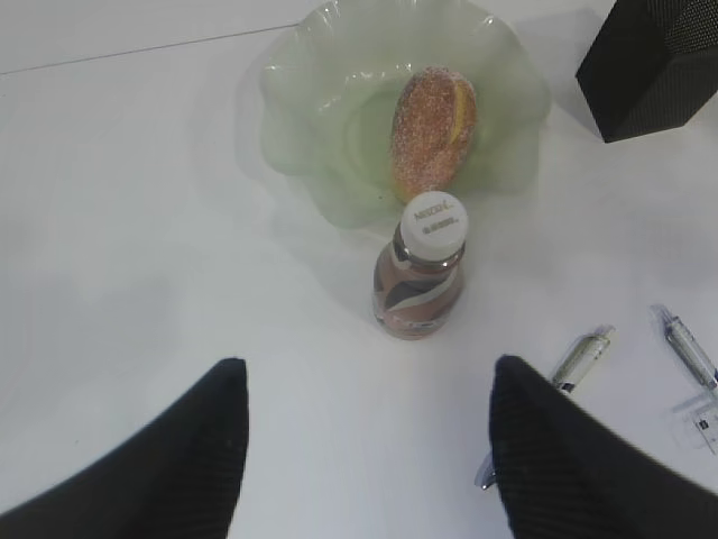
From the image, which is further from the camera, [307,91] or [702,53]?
[307,91]

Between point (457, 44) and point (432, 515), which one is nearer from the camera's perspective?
point (432, 515)

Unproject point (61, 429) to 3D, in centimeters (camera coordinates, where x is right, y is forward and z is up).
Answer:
(-20.6, 38.4, -12.3)

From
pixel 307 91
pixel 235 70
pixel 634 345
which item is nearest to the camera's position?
pixel 634 345

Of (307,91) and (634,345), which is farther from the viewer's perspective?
(307,91)

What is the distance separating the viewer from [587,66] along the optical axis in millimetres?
464

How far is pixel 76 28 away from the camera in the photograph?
50.2cm

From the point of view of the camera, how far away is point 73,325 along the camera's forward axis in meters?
0.410

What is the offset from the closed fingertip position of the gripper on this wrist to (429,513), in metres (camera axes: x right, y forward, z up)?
(0.043, 0.246, -0.141)

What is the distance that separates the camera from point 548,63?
1.612 ft

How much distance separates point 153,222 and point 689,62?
1.324 feet

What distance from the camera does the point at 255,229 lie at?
436 mm

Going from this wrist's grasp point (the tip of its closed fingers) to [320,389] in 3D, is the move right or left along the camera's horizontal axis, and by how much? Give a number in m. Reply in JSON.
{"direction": "left", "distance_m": 0.031}

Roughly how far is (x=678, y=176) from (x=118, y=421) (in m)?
0.467

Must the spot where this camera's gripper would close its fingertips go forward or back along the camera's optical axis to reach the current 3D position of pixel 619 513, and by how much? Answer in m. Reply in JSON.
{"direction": "back", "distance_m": 0.055}

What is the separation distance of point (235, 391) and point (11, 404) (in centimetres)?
36.8

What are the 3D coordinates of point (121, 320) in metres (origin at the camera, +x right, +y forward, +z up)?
(-0.176, 0.411, -0.051)

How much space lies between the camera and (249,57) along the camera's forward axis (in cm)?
49.2

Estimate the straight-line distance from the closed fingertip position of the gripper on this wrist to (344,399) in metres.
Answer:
0.281

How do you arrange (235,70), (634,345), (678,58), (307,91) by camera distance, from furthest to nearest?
1. (235,70)
2. (307,91)
3. (634,345)
4. (678,58)

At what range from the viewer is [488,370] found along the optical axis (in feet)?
1.308

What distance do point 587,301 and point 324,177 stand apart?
0.720 ft

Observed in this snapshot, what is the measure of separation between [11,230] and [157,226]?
11.3 centimetres

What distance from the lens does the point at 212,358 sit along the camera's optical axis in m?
0.401

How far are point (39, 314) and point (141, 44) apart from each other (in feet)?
0.821

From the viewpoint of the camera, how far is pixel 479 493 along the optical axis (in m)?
0.371

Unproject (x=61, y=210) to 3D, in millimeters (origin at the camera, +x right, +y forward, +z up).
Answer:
(-237, 441, 32)
